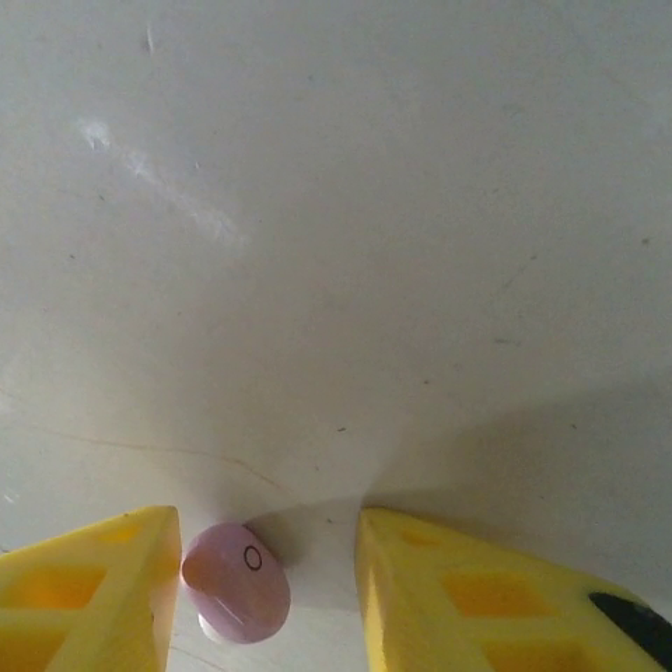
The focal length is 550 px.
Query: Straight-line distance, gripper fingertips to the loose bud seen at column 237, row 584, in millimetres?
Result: 10 mm
